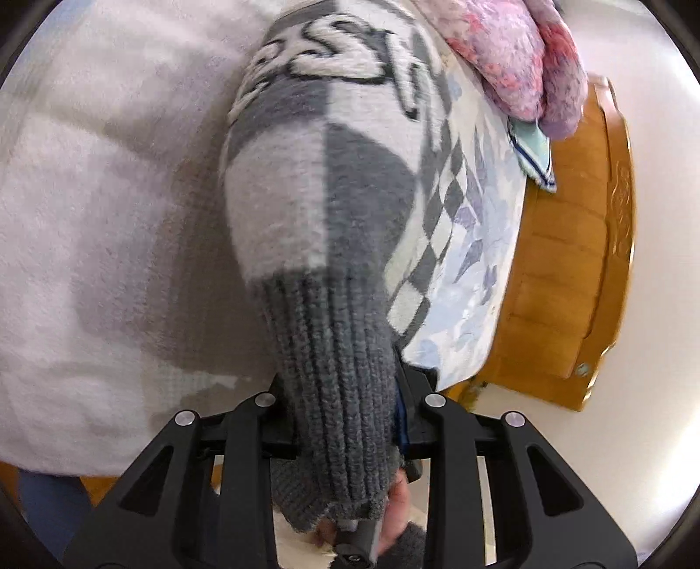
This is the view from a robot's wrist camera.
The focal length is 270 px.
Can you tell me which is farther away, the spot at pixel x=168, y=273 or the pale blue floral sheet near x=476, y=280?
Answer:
The pale blue floral sheet near x=476, y=280
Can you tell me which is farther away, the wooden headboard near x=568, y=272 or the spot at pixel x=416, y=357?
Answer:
The wooden headboard near x=568, y=272
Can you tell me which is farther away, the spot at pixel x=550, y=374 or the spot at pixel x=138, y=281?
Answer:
The spot at pixel x=550, y=374
